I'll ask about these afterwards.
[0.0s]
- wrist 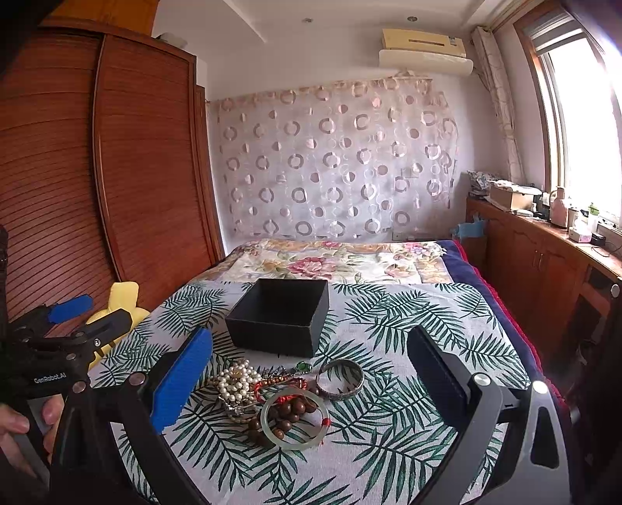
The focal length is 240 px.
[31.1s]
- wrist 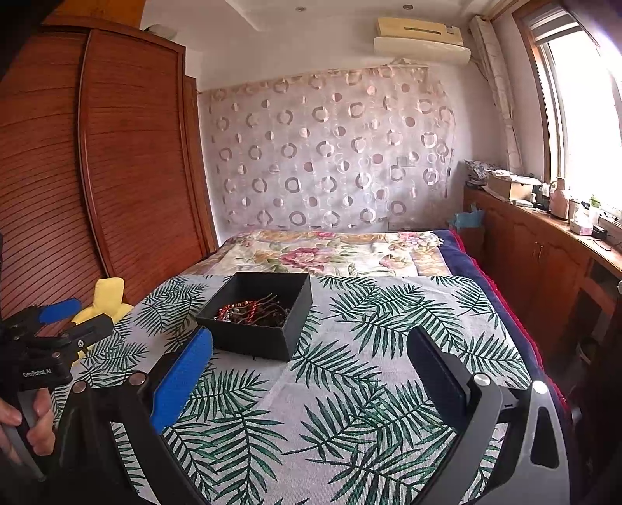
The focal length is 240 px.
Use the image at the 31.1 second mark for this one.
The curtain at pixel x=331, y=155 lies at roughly 1.9 m from the camera.
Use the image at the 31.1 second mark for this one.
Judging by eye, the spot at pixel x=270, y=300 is 0.3 m from the camera.
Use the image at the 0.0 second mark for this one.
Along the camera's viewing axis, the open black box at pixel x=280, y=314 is 0.4 m out.
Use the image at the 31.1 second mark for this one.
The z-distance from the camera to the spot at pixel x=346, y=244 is 1.4 m.
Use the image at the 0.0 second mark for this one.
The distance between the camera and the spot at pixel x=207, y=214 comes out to 1.4 m.
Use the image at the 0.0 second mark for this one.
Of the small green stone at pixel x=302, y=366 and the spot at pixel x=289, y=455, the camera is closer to the spot at pixel x=289, y=455.
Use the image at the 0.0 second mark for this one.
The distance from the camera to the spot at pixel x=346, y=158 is 2.0 m.
